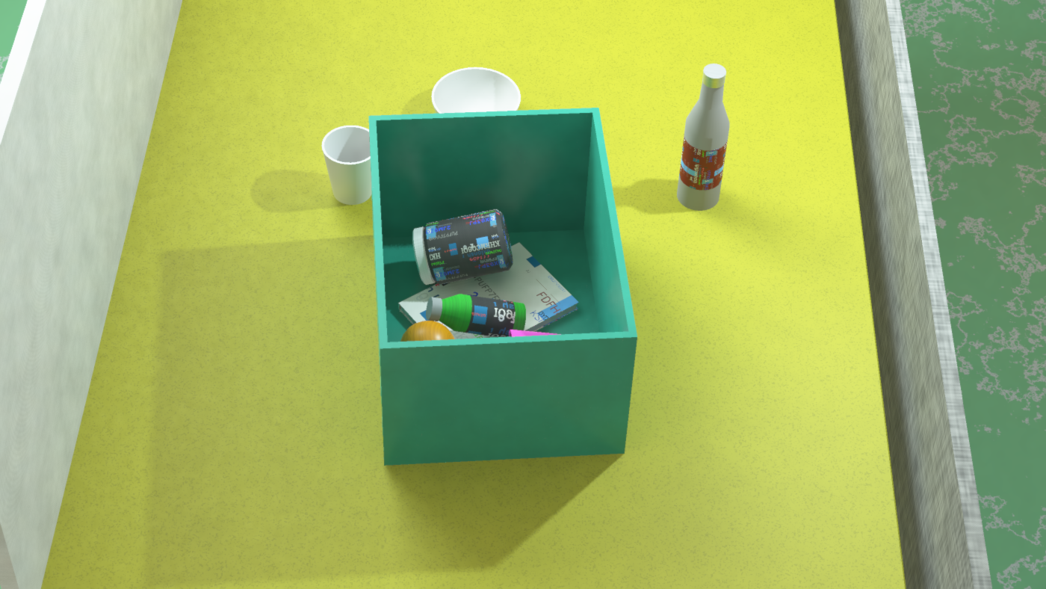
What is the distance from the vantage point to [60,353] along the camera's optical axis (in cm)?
230.6

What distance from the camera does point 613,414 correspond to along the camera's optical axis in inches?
92.94

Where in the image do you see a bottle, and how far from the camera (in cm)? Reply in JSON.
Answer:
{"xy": [704, 144], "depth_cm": 262.5}

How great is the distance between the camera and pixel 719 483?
2.39 m

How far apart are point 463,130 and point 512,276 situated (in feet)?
0.70

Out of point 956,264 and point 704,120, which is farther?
point 956,264

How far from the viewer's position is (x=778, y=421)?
2.46 meters

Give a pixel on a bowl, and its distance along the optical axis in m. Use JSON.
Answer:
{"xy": [475, 92], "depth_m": 2.847}

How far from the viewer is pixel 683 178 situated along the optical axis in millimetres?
2691

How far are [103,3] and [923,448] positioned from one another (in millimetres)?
1171

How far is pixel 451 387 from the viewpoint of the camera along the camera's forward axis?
7.535ft

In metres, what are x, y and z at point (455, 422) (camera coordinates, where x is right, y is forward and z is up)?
(-0.082, 2.346, -0.155)

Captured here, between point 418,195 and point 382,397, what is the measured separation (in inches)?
15.70

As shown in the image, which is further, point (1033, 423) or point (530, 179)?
point (1033, 423)

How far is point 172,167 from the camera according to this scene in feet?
9.00

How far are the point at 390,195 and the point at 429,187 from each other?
5.4 cm

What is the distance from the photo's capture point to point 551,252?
2649mm

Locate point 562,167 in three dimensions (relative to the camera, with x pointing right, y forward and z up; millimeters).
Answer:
(52, 2588, 170)

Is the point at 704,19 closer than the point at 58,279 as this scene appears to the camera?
No
